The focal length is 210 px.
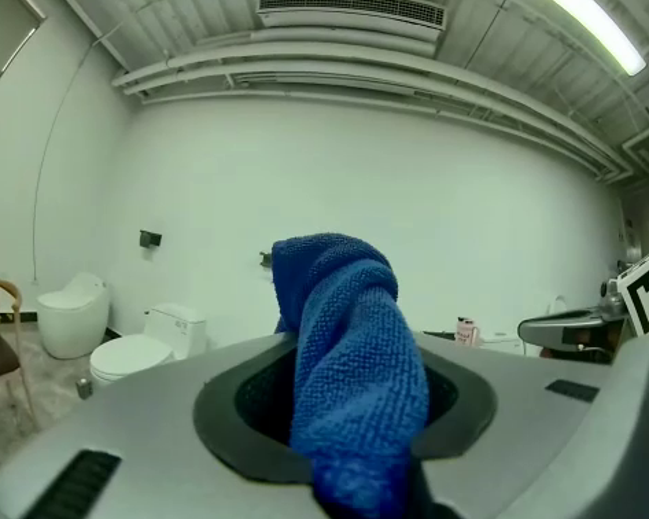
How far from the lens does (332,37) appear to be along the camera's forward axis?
0.88 metres

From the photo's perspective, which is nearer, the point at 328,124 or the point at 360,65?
the point at 360,65

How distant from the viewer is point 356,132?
134.1cm

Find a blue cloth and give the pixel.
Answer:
[347, 371]

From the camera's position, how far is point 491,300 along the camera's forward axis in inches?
48.44

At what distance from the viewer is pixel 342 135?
1.35 meters

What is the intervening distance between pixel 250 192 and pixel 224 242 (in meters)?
0.39

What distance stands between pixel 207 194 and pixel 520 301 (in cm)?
252.7

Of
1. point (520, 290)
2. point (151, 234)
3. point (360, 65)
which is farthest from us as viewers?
point (151, 234)

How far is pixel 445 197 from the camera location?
1281mm

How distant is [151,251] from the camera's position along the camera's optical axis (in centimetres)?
142.8

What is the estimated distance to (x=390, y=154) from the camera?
131.8 centimetres

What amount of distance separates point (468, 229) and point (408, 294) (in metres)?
0.65

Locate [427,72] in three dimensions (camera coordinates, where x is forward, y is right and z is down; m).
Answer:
(0.991, 0.710, -1.306)

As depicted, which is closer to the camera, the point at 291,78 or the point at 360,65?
the point at 360,65

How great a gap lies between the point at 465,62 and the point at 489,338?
2.09 meters

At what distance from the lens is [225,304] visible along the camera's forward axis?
1.37 meters

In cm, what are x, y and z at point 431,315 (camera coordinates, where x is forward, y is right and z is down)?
(126.5, 69.9, 38.6)
